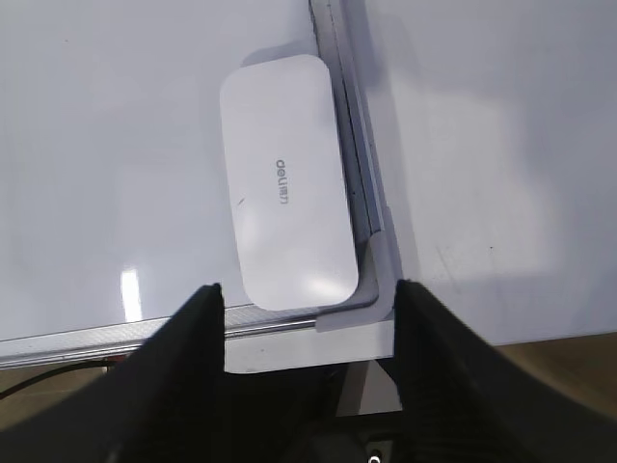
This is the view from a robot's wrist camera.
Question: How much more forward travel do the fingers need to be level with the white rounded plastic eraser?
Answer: 12.1 cm

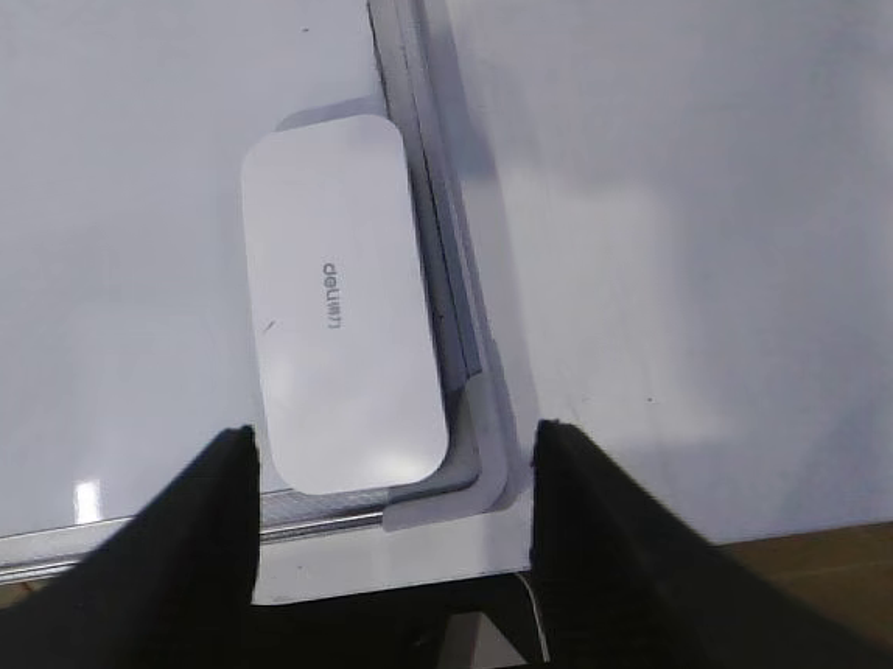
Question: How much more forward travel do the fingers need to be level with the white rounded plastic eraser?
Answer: 13.7 cm

